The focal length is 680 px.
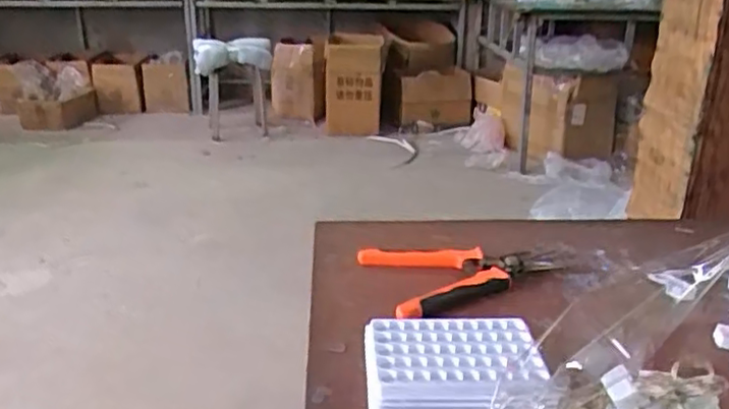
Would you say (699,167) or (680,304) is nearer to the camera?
(680,304)

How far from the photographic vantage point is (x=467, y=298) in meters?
0.63

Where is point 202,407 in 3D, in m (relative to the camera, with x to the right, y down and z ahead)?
(-0.377, 0.472, 1.579)

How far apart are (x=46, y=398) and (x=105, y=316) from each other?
1.078 feet

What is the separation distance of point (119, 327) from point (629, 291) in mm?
1538

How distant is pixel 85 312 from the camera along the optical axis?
1.95 m

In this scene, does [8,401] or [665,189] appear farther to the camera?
[8,401]

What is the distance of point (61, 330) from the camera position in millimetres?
1876

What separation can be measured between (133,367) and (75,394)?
143mm

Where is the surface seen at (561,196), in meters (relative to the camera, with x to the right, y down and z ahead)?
(0.605, -0.023, 2.087)

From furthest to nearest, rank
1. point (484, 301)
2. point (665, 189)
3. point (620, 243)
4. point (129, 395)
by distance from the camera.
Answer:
point (129, 395), point (665, 189), point (620, 243), point (484, 301)

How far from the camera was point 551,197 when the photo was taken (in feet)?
6.86

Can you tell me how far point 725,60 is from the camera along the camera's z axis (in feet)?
4.07

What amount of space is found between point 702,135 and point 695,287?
2.563ft

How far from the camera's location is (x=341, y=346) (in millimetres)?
569

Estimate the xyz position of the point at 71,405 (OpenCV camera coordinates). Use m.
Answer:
(-0.696, 0.478, 1.617)

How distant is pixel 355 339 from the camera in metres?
0.57

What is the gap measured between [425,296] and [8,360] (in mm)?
1567

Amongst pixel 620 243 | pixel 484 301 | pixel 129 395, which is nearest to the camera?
pixel 484 301

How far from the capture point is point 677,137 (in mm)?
1387

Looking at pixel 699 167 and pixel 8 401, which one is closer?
pixel 699 167

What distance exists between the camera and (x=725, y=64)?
1240 millimetres

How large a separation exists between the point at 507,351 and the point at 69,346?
5.221 feet
